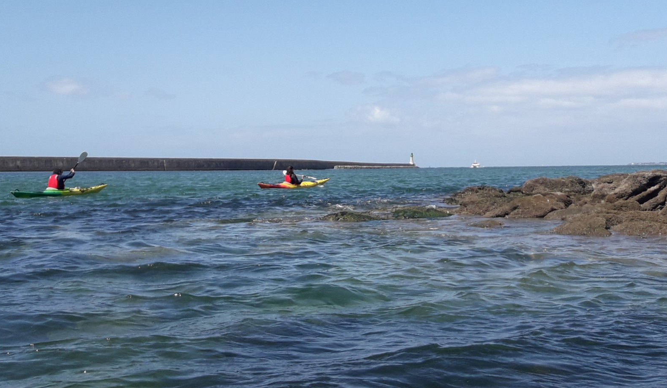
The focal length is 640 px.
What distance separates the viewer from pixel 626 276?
325 inches

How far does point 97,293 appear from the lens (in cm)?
755

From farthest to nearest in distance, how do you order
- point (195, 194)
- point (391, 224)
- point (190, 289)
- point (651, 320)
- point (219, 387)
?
point (195, 194) > point (391, 224) > point (190, 289) > point (651, 320) > point (219, 387)

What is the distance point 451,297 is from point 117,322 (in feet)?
11.7

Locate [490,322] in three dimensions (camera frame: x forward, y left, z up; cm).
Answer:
(610, -148, -121)

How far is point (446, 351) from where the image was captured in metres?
5.14

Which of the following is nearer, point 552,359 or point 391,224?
point 552,359

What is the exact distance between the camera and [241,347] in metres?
5.28

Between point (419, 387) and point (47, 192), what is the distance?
25.9m

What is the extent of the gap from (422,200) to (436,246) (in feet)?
50.1

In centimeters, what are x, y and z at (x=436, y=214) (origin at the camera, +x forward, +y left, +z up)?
(1833, -291, -58)

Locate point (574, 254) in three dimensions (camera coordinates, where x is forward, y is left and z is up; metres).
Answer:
(10.29, -3.82, -0.97)

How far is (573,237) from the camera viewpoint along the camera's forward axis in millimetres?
12662

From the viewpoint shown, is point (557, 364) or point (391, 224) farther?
point (391, 224)

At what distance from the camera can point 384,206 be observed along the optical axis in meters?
23.1

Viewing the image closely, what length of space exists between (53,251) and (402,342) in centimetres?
781

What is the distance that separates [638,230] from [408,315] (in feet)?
26.0

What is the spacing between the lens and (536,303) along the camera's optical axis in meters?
6.92

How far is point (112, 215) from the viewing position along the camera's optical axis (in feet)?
63.7

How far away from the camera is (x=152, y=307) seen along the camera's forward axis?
22.4 ft

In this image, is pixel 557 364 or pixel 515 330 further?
pixel 515 330

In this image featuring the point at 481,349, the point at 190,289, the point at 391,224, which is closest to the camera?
the point at 481,349

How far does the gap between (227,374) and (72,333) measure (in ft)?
6.54
